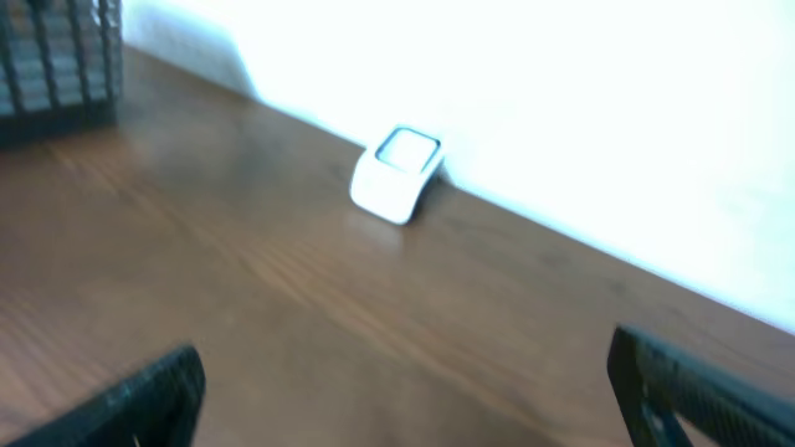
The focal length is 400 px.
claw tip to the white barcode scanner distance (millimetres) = 427
